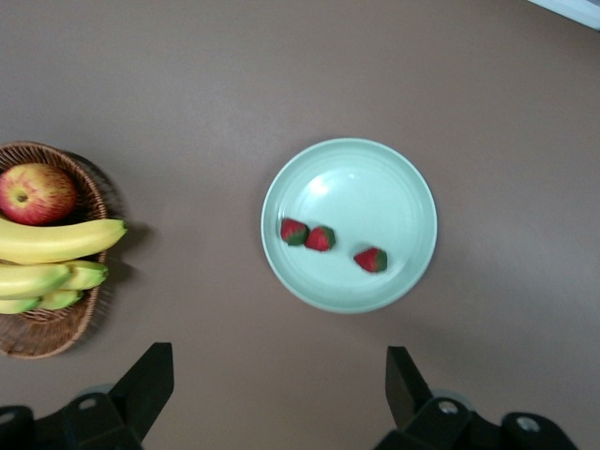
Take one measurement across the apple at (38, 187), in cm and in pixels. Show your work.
True size ≈ 6.9 cm
Endpoints: (38, 163), (38, 224)
Size in pixels = 224 - 163 = 61 px
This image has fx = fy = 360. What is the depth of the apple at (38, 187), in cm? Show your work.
Distance = focal length × true size / size in pixels = 360 × 6.9 / 61 = 40.7 cm
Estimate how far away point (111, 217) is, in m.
0.467
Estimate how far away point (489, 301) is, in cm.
43.0
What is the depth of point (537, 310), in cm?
42.5
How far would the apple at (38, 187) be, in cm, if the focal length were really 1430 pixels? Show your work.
Distance = focal length × true size / size in pixels = 1430 × 6.9 / 61 = 161.8 cm
